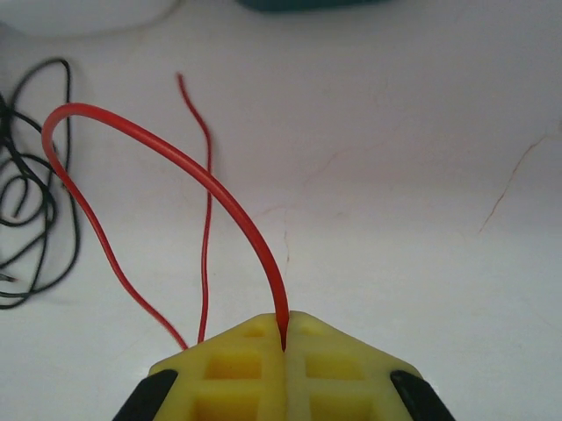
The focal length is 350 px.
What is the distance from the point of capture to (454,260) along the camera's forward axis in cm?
21.7

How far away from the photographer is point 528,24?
0.215 meters

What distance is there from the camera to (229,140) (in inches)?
9.32

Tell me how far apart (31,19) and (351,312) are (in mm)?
278

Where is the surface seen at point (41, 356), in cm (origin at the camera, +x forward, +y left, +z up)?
(24.8, 17.3, -10.6)

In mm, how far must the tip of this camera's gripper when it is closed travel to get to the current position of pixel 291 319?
10

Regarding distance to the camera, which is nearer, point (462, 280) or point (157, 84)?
point (462, 280)

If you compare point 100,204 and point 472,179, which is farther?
point 100,204

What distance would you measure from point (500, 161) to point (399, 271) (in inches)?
3.68

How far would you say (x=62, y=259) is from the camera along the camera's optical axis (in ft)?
0.816

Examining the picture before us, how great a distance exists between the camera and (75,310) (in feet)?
0.809

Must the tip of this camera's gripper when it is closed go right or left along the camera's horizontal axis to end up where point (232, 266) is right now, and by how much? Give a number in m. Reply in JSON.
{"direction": "left", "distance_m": 0.033}

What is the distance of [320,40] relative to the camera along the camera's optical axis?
0.231 meters

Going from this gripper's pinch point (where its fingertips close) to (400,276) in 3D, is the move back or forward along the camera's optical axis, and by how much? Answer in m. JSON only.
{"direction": "forward", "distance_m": 0.127}

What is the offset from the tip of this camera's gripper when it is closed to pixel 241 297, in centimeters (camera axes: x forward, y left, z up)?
(13.9, 2.7, -2.5)

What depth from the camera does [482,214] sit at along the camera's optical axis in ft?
0.707

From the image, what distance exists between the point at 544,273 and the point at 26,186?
14.11 inches

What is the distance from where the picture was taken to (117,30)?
24.4 cm

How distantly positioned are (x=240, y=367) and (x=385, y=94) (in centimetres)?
20.3

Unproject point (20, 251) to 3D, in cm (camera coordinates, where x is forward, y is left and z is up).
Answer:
(25.1, 19.0, -3.0)

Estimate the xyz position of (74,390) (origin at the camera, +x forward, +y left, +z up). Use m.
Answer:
(0.244, 0.147, -0.129)

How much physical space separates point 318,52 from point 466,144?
11.4 centimetres

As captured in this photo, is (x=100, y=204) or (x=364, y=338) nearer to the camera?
(x=364, y=338)

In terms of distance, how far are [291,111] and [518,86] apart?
0.144 metres

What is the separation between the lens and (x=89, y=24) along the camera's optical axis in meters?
0.230
